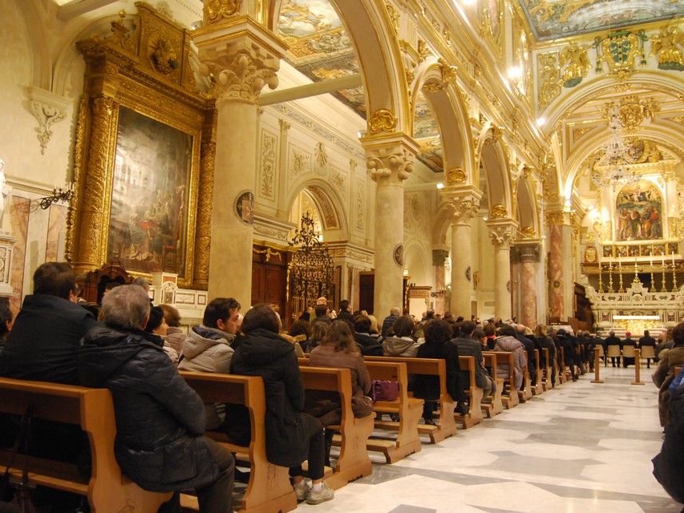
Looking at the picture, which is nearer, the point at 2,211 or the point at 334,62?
the point at 2,211

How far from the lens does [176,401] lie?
2582mm

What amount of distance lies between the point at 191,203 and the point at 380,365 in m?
8.13

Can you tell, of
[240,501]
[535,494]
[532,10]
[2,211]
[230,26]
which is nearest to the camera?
[240,501]

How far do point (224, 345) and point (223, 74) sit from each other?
13.5 ft

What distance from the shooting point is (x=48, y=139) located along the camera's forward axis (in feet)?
32.2

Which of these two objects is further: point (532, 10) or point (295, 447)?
point (532, 10)

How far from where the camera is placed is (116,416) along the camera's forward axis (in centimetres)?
256

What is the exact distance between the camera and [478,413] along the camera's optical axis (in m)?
7.33

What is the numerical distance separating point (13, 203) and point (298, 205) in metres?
11.8

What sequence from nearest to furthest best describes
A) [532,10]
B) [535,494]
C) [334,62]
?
[535,494] → [334,62] → [532,10]

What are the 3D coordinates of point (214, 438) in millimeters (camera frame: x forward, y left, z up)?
(3766, 819, -1171)

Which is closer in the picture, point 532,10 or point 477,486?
point 477,486

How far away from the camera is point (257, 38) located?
6.73 m

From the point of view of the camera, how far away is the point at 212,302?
3.94 metres

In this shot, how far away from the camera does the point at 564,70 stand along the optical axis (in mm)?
21800

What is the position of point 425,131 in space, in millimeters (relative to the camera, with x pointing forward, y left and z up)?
(21101, -2974, 4456)

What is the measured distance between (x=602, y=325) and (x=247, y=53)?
2410cm

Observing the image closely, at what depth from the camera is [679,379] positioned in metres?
3.90

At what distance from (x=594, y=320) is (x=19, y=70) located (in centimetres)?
2796

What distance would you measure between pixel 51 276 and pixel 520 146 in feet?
61.3

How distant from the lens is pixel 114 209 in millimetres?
10657

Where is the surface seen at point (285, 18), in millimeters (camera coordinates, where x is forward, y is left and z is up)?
(13956, 1335, 5661)
